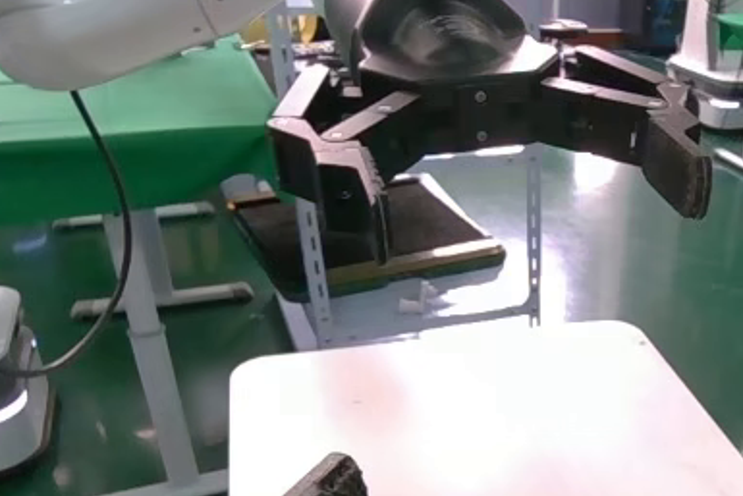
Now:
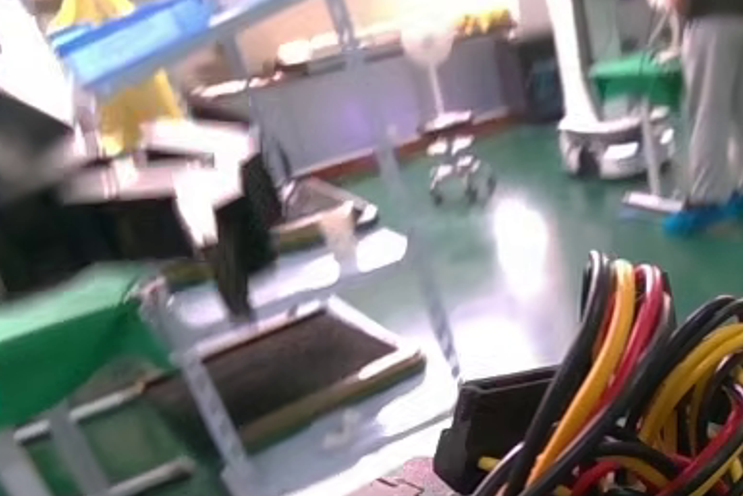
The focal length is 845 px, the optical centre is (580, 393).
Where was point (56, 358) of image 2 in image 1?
[195, 161]
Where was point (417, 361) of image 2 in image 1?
[496, 253]
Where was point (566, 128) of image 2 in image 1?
[676, 64]
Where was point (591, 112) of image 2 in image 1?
[705, 57]
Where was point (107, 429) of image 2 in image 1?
[172, 233]
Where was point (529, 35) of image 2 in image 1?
out of view
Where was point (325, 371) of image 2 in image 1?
[409, 239]
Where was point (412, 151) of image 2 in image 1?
hidden
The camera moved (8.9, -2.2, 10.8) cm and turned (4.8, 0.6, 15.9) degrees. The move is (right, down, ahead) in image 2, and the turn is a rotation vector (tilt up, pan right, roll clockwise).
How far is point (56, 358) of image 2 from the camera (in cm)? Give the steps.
Match in image 1: (195, 161)
Lens distortion: small
Without the rotation = (195, 161) rotated by (-4.8, -0.6, -15.9) degrees = (151, 347)
Parallax in x = 151 - 56 = 95 px
Pixels from centre = 151 - 580 = -429 px
Depth = (focal length * move right - pixels from centre * move ahead) / parallax = (845 * 8.9 - (-429) * 10.8) / 95 = (7520.5 - (-4633.2)) / 95 = 12153.7 / 95 = 127.9 cm
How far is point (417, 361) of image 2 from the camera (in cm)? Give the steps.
Match in image 1: (496, 253)
Lens distortion: small
Without the rotation = (496, 253) rotated by (-4.8, -0.6, -15.9) degrees = (463, 353)
Parallax in x = 463 - 417 = 46 px
Pixels from centre = 463 - 580 = -117 px
Depth = (focal length * move right - pixels from centre * move ahead) / parallax = (845 * 8.9 - (-117) * 10.8) / 46 = (7520.5 - (-1263.6)) / 46 = 8784.1 / 46 = 191.0 cm
